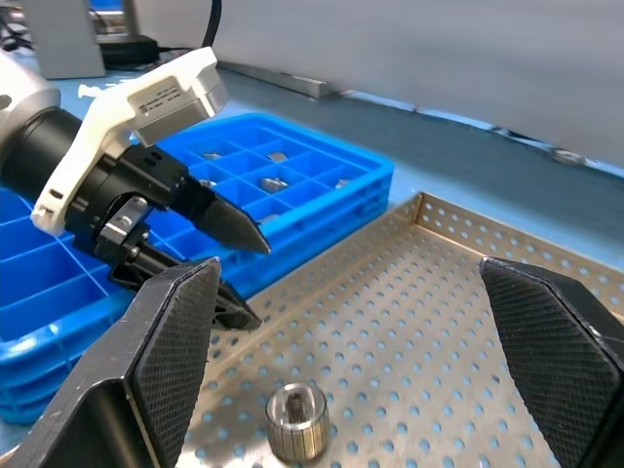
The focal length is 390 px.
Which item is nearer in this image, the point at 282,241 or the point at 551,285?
the point at 551,285

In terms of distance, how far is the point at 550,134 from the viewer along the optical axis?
1.985 feet

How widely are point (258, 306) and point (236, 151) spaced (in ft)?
0.860

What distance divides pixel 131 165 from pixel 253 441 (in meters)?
0.165

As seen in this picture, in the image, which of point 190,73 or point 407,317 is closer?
point 190,73

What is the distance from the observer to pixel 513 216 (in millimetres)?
443

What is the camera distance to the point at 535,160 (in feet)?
1.946

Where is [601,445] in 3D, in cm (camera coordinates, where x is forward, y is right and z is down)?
(6.1, 4.7, 3.3)

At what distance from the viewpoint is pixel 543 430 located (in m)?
0.075

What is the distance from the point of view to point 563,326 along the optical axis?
0.070m

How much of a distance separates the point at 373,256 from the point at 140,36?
0.989 m

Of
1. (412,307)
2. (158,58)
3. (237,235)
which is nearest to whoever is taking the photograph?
(237,235)

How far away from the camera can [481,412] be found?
238 millimetres

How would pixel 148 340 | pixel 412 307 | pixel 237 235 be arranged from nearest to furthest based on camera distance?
pixel 148 340 → pixel 237 235 → pixel 412 307

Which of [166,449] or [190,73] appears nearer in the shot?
[166,449]

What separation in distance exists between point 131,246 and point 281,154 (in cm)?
28.6

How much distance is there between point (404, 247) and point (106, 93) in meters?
0.284

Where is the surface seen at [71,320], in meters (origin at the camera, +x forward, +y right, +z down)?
(0.200, -0.121, 0.043)

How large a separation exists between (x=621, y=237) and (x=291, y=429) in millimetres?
428

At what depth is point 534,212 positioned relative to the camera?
0.455 m

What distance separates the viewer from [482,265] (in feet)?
0.337

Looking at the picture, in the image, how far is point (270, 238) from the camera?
0.946 ft

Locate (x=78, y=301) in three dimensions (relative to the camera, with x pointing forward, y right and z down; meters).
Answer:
(0.260, -0.154, 0.043)
